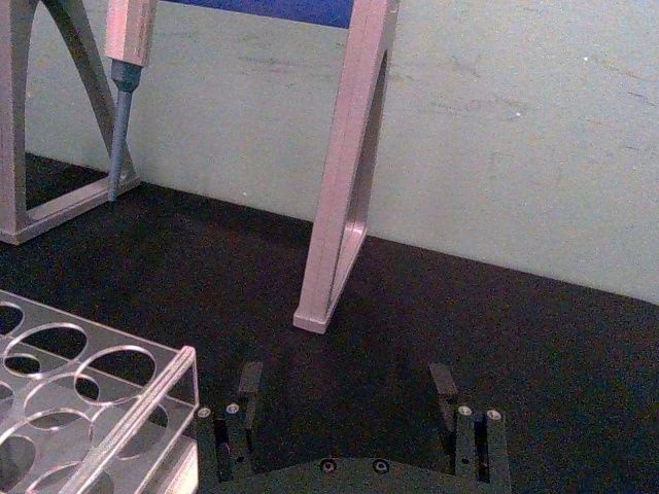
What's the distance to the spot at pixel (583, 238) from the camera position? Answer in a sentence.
The camera is 39.5 cm from the spot at pixel (583, 238).
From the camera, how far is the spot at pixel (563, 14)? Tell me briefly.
Somewhere near 32.2 cm.
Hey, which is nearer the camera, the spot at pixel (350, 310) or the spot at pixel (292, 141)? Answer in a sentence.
The spot at pixel (350, 310) is closest.
